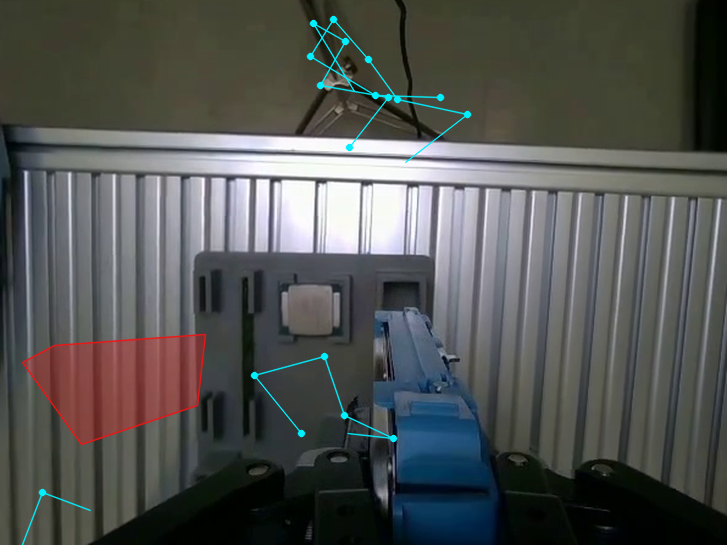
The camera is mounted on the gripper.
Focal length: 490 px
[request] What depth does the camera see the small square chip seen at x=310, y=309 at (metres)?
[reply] 0.405 metres
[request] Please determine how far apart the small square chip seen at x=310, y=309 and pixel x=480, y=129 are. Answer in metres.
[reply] 0.935 metres
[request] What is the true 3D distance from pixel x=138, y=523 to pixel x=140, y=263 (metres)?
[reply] 0.376 metres
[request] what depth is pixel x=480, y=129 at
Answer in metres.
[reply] 1.190 metres
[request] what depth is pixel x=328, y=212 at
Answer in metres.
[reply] 0.419 metres
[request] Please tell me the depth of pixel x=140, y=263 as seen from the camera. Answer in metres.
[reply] 0.427 metres
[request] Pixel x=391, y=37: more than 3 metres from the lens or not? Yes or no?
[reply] no
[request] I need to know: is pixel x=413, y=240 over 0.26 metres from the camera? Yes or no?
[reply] yes
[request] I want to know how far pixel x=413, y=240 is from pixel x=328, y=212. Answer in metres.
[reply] 0.077 metres
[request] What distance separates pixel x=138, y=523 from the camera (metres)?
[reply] 0.088 metres
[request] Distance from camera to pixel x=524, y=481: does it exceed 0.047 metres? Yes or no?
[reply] yes
